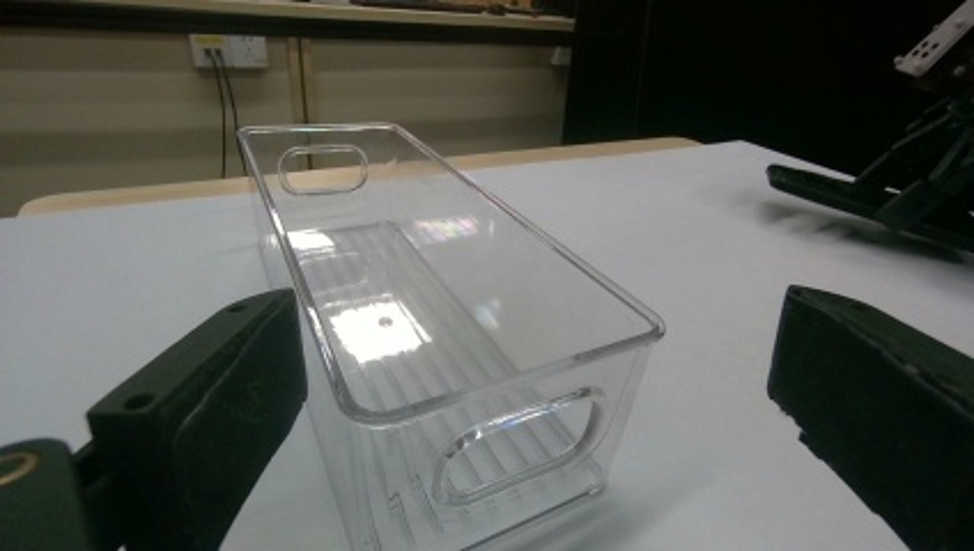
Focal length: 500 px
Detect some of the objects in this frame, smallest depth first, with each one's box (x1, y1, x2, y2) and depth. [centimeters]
clear plastic bin: [239, 124, 664, 551], 23.5 cm
black metal stand: [767, 99, 974, 253], 37.2 cm
white power outlet: [188, 34, 269, 69], 128.4 cm
white power outlet: [551, 46, 572, 67], 186.4 cm

